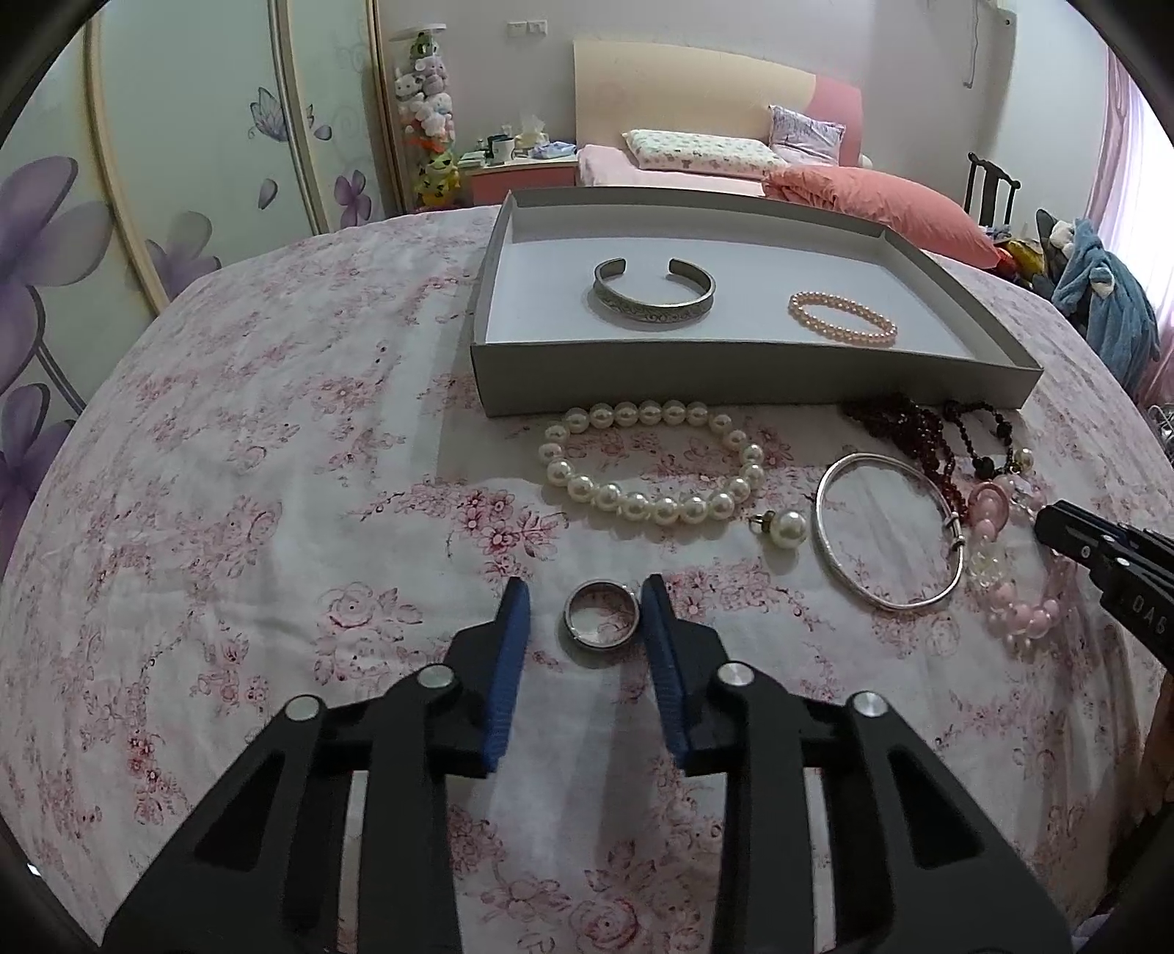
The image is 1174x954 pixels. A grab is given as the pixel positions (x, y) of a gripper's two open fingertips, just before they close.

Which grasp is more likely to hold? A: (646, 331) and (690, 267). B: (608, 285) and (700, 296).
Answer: A

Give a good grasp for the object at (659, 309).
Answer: [[576, 283], [732, 301]]

